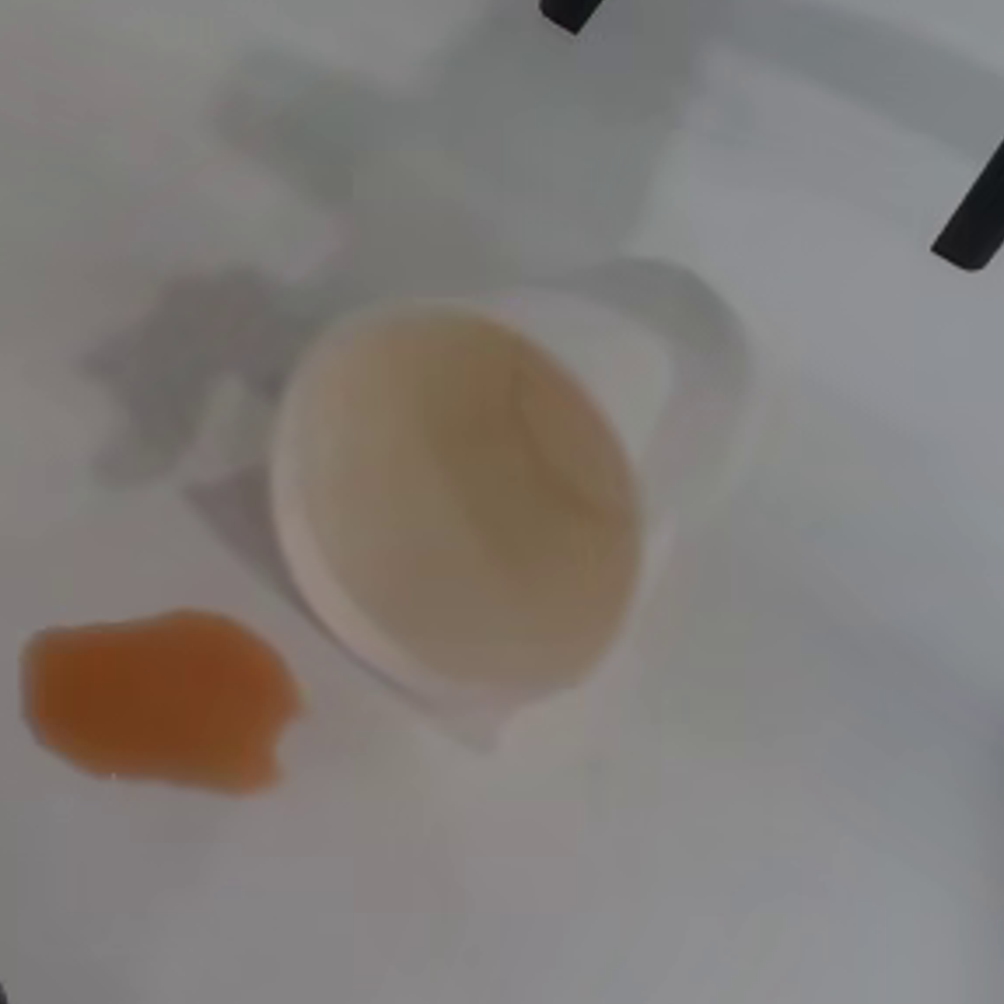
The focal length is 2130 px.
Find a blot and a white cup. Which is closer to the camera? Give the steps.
Blot: pixel (180, 697), depth ≈ 35.0 cm
White cup: pixel (488, 470), depth ≈ 42.4 cm
Depths: 35.0 < 42.4
Answer: blot
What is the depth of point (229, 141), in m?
0.481
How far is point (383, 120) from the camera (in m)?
0.512
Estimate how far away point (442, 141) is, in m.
0.513
